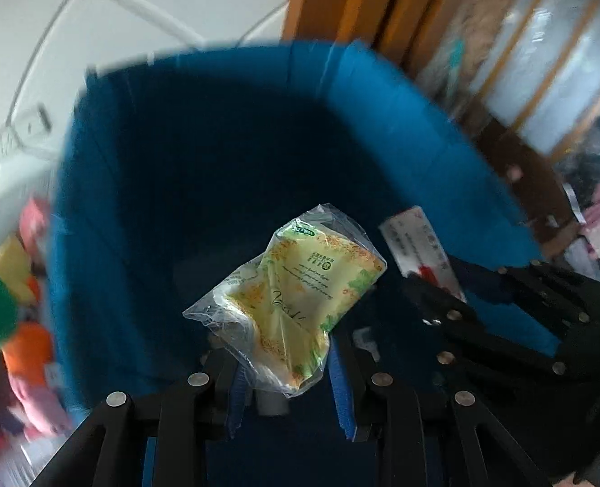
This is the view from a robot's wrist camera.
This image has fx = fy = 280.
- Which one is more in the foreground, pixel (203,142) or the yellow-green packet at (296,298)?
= yellow-green packet at (296,298)
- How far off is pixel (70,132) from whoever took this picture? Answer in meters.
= 0.166
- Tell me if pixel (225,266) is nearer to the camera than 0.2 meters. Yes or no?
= no
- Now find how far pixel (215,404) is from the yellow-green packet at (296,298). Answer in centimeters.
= 5.2
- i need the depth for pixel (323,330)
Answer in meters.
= 0.104
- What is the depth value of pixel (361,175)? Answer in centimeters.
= 43.5
